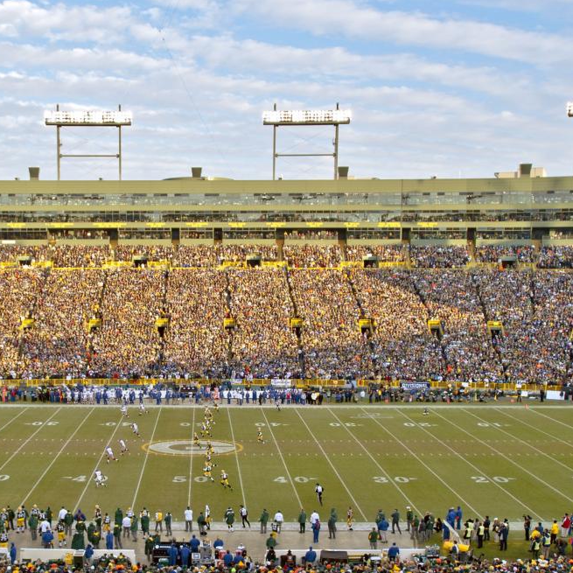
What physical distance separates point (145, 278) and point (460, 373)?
27.7 metres

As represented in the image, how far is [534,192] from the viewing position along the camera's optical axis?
8317 centimetres

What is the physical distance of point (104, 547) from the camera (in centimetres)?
2413

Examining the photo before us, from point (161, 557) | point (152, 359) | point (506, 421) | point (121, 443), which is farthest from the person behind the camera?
point (152, 359)

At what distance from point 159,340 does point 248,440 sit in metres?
21.0

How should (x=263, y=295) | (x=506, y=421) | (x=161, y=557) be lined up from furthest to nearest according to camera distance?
(x=263, y=295), (x=506, y=421), (x=161, y=557)

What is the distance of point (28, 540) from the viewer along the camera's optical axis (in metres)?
24.7

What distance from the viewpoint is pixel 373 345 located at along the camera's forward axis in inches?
2319

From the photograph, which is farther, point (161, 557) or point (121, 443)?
point (121, 443)

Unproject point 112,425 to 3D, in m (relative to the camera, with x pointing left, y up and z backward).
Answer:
(9.06, -7.24, -41.67)

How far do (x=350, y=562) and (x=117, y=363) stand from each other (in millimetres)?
34934

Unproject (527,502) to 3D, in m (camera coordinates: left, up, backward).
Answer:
(-8.68, -7.86, -30.13)

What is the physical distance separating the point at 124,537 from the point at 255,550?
13.6ft

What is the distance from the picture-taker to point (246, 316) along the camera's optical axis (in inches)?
2481

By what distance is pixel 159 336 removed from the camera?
194ft

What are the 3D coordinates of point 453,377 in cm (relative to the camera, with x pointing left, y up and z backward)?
(-1097, -608, -5519)

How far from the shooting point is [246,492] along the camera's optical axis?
99.6ft

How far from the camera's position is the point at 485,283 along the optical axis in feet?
226

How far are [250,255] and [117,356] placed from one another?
24891 millimetres

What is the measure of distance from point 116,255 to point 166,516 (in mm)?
55006

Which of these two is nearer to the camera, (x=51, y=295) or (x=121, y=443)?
(x=121, y=443)

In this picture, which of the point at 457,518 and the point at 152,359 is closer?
the point at 457,518

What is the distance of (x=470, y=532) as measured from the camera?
26215mm
